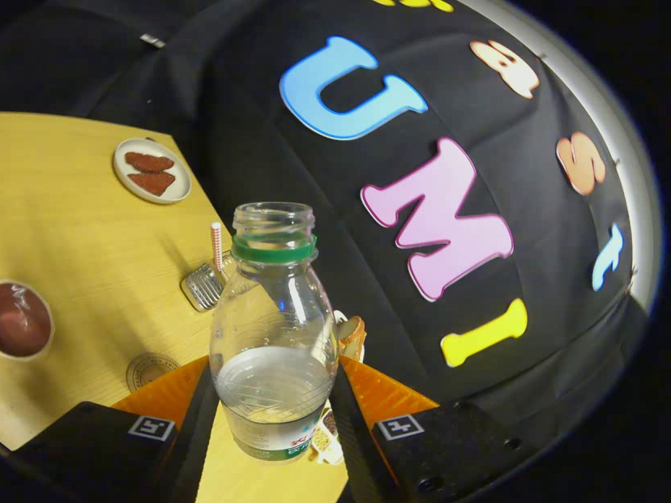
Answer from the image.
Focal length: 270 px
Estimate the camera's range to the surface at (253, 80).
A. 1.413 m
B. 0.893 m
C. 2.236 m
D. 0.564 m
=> D
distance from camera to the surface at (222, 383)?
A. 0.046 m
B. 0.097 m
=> B
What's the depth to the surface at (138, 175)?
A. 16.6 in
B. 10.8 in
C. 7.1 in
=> A
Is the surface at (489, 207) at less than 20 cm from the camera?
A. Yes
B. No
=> B
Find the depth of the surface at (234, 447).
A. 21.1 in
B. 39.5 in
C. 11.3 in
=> C
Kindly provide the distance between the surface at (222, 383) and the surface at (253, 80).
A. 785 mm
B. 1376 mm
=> A
